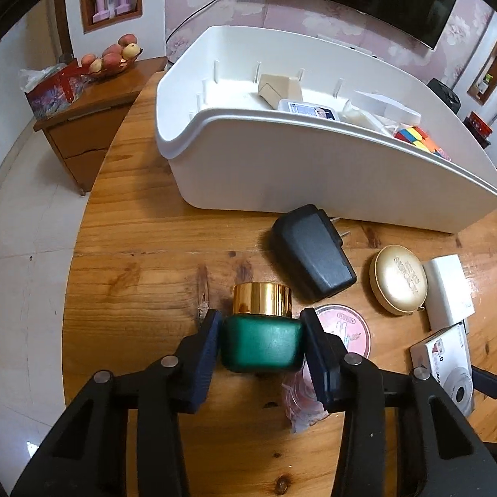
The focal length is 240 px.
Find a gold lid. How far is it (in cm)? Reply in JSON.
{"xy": [262, 300], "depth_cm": 10.7}
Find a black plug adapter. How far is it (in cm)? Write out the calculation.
Pixel: (312, 252)
Edges: (289, 211), (332, 296)
Size in pixels = √((332 - 289)² + (296 - 211)²) = 95 px
True size ≈ 5.6 cm
Distance = focal length · true size / size in pixels = 240 · 5.6 / 95 = 14.1 cm
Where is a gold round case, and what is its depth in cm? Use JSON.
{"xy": [400, 279], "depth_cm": 14.1}
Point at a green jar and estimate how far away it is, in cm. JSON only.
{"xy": [261, 346], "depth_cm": 9.2}
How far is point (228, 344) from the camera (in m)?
0.09
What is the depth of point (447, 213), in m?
0.15
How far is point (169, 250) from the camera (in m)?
0.14
